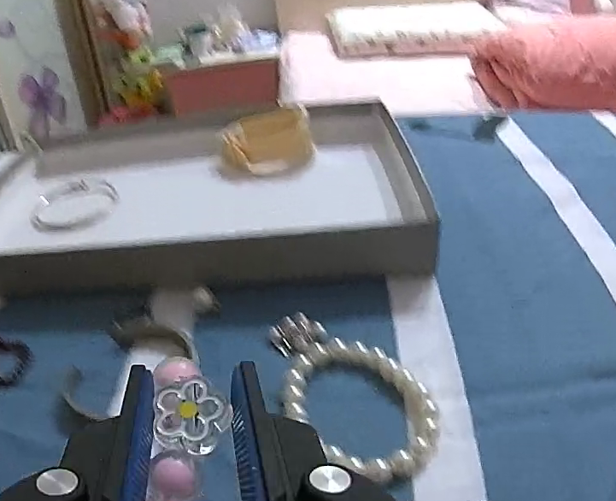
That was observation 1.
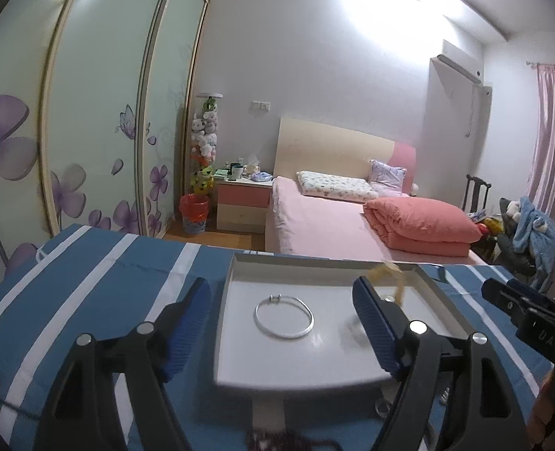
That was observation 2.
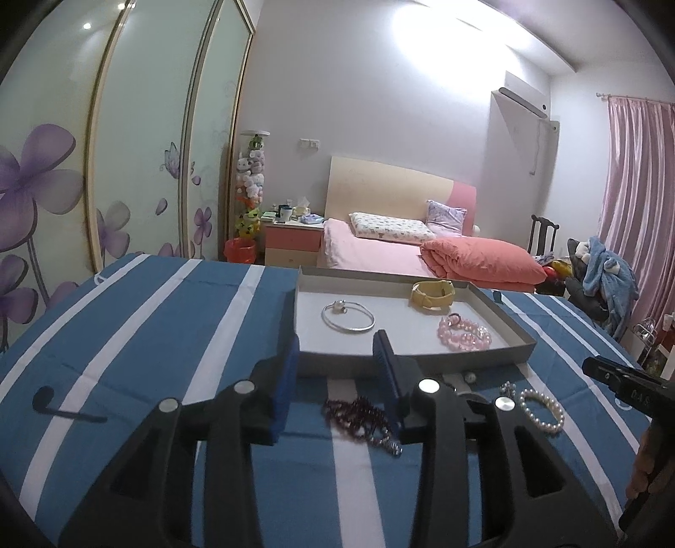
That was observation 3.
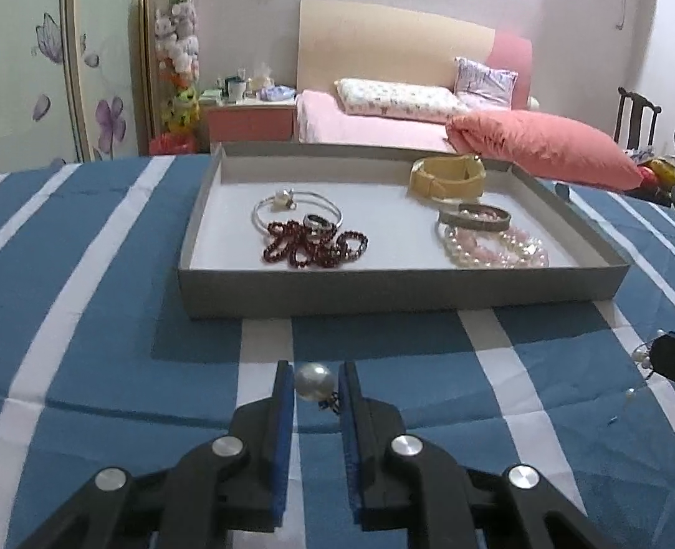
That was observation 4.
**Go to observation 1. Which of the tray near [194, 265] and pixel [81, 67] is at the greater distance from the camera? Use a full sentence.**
Of the tray near [194, 265] and pixel [81, 67], the one farther from the camera is pixel [81, 67].

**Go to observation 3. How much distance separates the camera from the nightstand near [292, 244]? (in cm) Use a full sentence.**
The nightstand near [292, 244] is at a depth of 199.9 centimetres.

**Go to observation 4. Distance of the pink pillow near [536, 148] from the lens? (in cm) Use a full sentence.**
The camera sees the pink pillow near [536, 148] at a depth of 110.3 centimetres.

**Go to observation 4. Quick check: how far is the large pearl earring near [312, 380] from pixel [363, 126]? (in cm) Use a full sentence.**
A string stretched from the large pearl earring near [312, 380] to pixel [363, 126] would measure 162.9 centimetres.

